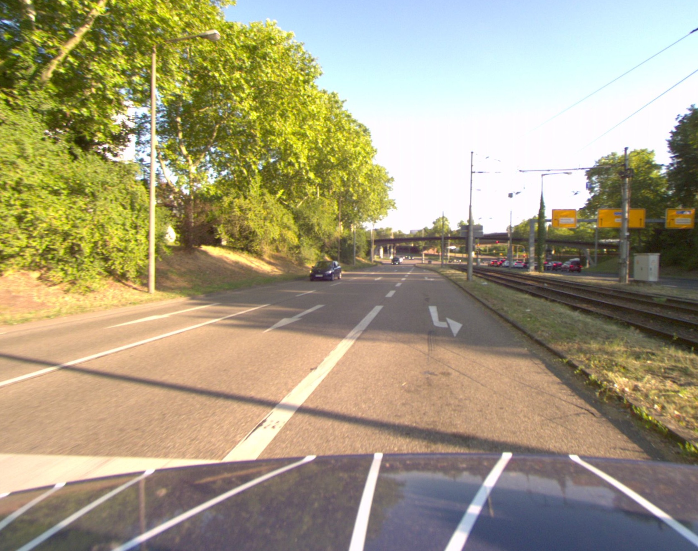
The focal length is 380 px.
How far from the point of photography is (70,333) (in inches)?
373

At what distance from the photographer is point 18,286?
43.5 feet

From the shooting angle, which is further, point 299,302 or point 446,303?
point 299,302

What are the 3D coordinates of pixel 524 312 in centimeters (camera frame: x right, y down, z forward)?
(506, 104, 1053)

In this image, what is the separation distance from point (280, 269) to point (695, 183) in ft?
155

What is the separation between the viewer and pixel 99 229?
13.7 metres

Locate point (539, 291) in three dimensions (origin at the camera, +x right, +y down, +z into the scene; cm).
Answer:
(1000, 84, 1902)

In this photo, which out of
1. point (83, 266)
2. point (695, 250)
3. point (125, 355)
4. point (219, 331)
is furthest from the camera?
point (695, 250)

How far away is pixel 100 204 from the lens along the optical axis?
14.6m

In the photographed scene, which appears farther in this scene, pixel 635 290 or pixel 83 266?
pixel 635 290

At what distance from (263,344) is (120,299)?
9290 millimetres

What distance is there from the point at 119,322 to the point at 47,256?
7.14 m

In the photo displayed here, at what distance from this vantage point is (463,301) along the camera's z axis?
14.5 m

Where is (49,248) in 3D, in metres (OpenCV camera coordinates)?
(-9.47, -0.88, 13.01)

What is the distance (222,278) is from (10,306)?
11511mm

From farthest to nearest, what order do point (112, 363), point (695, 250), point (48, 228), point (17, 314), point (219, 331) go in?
point (695, 250), point (48, 228), point (17, 314), point (219, 331), point (112, 363)

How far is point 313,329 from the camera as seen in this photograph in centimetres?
931

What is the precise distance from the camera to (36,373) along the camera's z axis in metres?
6.17

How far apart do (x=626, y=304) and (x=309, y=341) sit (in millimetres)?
13139

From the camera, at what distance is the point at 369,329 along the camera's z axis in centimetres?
922

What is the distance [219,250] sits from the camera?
102 ft

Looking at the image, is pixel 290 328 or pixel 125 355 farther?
pixel 290 328

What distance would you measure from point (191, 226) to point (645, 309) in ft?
75.6
